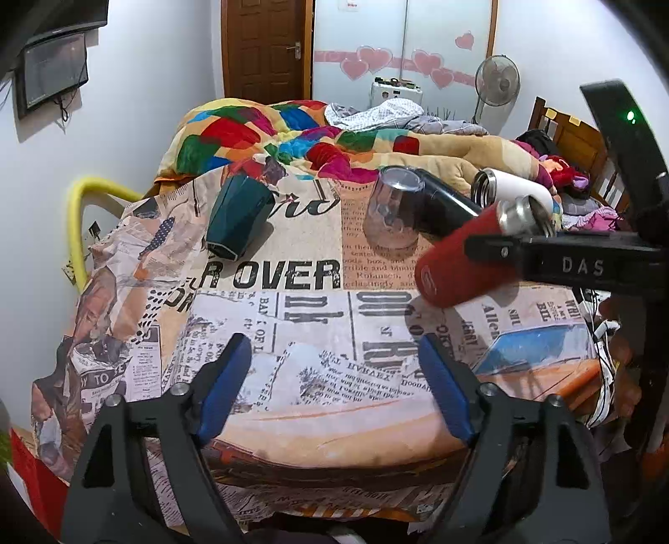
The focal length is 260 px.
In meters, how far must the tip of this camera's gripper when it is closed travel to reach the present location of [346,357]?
0.101

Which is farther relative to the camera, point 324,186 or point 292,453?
point 324,186

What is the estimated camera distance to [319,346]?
8.97 inches

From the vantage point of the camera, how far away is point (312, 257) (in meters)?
0.301

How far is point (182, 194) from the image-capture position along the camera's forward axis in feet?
1.869

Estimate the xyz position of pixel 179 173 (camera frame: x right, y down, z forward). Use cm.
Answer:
(-46.4, -28.4, 62.3)

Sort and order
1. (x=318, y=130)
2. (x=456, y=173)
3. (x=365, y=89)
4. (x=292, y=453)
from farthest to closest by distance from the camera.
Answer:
1. (x=365, y=89)
2. (x=318, y=130)
3. (x=456, y=173)
4. (x=292, y=453)

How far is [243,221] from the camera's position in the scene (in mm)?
274

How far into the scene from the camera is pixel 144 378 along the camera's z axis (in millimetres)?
220

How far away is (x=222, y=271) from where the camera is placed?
0.286m

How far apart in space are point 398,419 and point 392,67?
225.4 centimetres

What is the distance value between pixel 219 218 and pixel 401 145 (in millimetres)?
655

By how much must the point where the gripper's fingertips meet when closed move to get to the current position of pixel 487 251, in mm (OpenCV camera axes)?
(93, -46, 6)

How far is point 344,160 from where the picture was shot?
612 millimetres

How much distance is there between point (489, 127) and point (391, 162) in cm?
179.9

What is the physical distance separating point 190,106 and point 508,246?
2.469m

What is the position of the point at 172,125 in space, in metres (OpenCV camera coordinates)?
(-1.242, -1.095, 1.431)

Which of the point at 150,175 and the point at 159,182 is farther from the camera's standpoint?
the point at 150,175

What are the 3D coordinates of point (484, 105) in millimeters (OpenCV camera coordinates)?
(1242, -1370, 1551)

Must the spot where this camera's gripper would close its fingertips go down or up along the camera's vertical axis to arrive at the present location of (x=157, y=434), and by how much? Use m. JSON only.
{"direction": "down", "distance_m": 0.018}

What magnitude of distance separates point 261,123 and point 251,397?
0.813 m

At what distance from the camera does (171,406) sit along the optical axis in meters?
0.059

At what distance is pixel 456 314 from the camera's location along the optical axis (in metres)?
0.252

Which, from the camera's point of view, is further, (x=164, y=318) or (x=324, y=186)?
(x=324, y=186)

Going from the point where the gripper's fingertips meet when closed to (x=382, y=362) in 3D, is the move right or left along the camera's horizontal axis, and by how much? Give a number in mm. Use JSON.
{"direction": "right", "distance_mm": 43}

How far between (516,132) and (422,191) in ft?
6.388

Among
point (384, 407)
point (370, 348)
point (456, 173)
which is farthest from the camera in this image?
point (456, 173)
